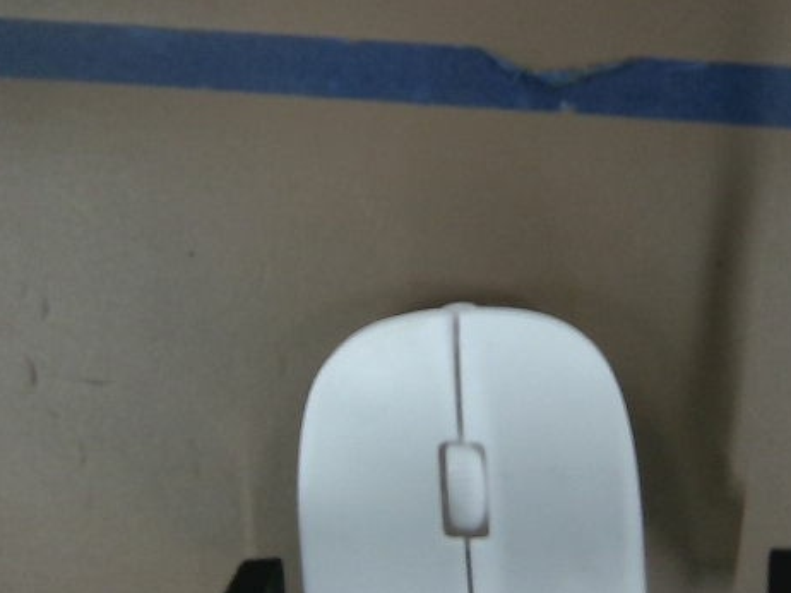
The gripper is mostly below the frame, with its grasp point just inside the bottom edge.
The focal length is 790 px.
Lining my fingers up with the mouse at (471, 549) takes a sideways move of 11 millimetres to the left.
